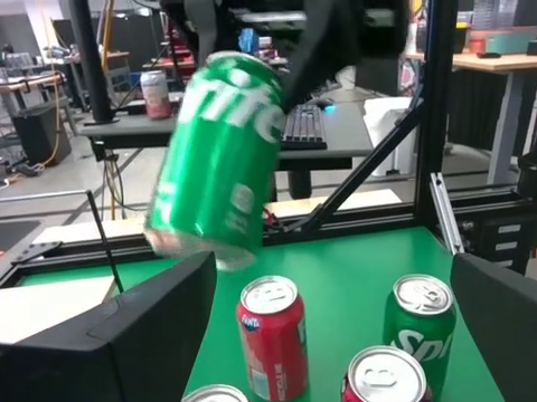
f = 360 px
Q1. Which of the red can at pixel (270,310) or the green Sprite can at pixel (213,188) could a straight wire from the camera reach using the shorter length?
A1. the green Sprite can

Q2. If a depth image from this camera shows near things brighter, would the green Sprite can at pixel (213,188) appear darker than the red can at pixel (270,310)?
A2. no

